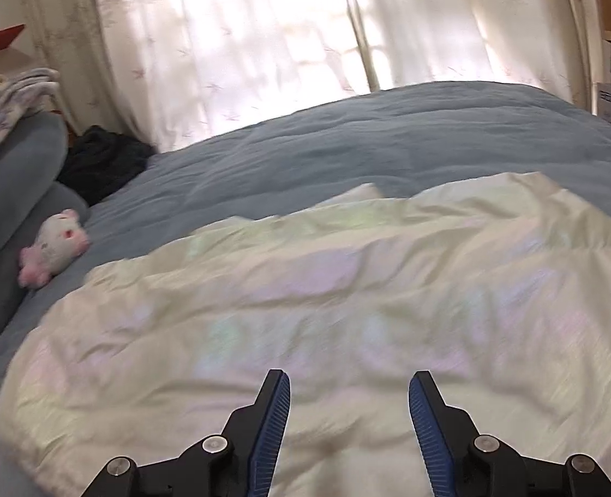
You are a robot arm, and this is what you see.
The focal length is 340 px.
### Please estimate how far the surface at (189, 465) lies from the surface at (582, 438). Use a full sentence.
The actual distance between the surface at (189, 465) and the surface at (582, 438) is close to 0.156 metres.

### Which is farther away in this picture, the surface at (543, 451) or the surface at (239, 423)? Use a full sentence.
Looking at the surface at (543, 451) and the surface at (239, 423), the one further back is the surface at (543, 451).

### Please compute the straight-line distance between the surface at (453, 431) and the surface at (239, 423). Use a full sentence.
From the surface at (453, 431) to the surface at (239, 423) it is 0.054 metres.

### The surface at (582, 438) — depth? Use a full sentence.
The surface at (582, 438) appears at a camera distance of 0.092 metres.

